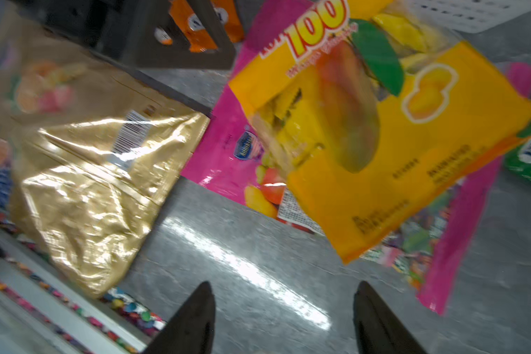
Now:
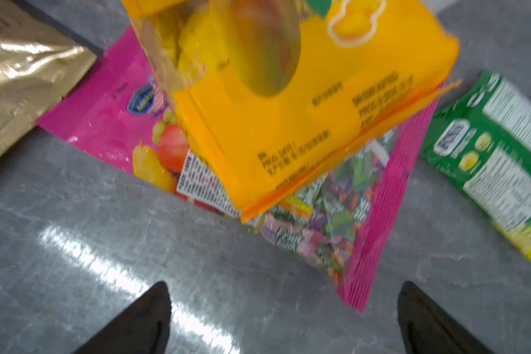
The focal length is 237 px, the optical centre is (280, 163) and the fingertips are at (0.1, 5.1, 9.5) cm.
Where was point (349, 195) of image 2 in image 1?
[424, 215]
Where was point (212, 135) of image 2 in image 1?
[316, 202]
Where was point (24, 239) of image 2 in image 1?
[183, 250]
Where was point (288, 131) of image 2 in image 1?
[375, 199]
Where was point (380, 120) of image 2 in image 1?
[455, 179]
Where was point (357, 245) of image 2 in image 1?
[434, 258]
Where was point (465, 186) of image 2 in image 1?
out of view
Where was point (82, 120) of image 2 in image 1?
[206, 168]
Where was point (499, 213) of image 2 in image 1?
out of view
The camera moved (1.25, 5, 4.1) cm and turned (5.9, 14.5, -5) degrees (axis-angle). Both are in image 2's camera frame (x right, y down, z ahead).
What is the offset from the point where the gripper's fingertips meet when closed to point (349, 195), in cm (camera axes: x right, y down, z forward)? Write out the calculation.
Same point in image 1: (424, 215)
Lens distortion: small
Corrected for the turn = (424, 215) rotated by (-5.9, -14.5, 5) degrees = (349, 243)
Parallax in y = 243 - 195 = 48 px
Pixels from centre = 243 - 163 = 80 px
Depth = (focal length × move down - pixels from centre × move ahead) / parallax = (237 × 5 - 80 × 4.1) / 48 = (1185 - 328) / 48 = 857 / 48 = 17.9 cm
Right of the camera ≈ 5.2 cm
Down from the camera ≈ 2.2 cm
From the fingertips = (right, down, depth) - fingertips = (5.2, 2.2, 17.9) - (0.1, 5.1, 9.5) = (5.1, -2.9, 8.4) cm
Would closing now pinch that exact spot? no
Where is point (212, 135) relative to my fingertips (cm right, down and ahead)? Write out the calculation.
Same point in image 1: (316, 202)
Lens distortion: small
Corrected for the turn = (316, 202) rotated by (-5.9, -14.5, 5) degrees = (251, 228)
Parallax in y = 228 - 135 = 93 px
Pixels from centre = 228 - 163 = 65 px
Depth = (focal length × move down - pixels from centre × move ahead) / parallax = (237 × 5 - 65 × 4.1) / 93 = (1185 - 266.5) / 93 = 918.5 / 93 = 9.9 cm
Right of the camera = (x - centre x) × depth / focal length = (212 - 280) × 9.9 / 237 = -2.8 cm
Down from the camera = (y - centre y) × depth / focal length = (135 - 163) × 9.9 / 237 = -1.2 cm
From the fingertips = (right, down, depth) - fingertips = (-2.8, -1.2, 9.9) - (0.1, 5.1, 9.5) = (-2.9, -6.3, 0.4) cm
Would closing now pinch that exact spot? no
